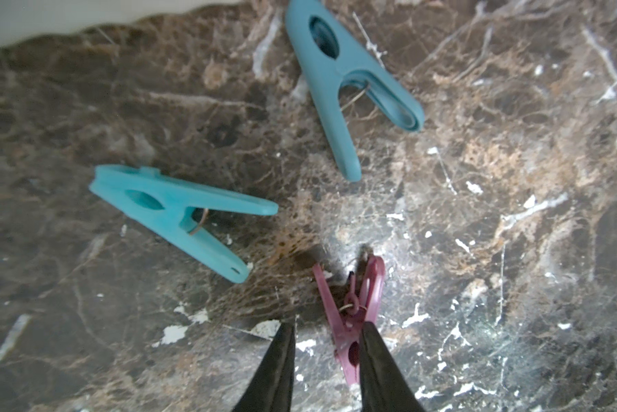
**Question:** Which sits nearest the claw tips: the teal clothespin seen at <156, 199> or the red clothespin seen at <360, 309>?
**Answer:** the red clothespin

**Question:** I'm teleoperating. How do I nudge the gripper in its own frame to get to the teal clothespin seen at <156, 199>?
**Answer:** left 5.6 cm; up 5.6 cm; forward 0.7 cm

